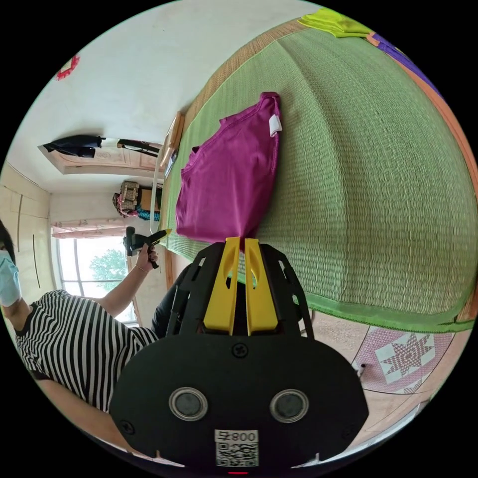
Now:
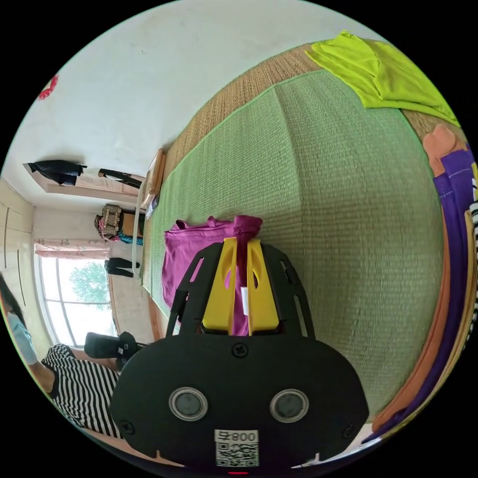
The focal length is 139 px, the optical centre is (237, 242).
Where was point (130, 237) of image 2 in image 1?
[147, 212]
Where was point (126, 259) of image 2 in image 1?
[143, 235]
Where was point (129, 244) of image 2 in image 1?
[147, 220]
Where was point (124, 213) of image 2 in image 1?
[142, 189]
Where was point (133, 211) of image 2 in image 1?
[150, 187]
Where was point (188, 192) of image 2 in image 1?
[209, 123]
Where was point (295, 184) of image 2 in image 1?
[297, 72]
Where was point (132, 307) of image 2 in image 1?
[150, 283]
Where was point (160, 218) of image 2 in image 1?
[180, 165]
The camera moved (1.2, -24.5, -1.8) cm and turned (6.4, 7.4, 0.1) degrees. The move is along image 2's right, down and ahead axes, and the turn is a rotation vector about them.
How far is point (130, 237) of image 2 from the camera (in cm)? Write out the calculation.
In image 1: (147, 212)
Lens distortion: too large to triangulate
Depth by eye ≈ 221.7 cm
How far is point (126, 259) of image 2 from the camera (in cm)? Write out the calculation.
In image 1: (143, 235)
Lens distortion: too large to triangulate
Depth by eye ≈ 258.0 cm
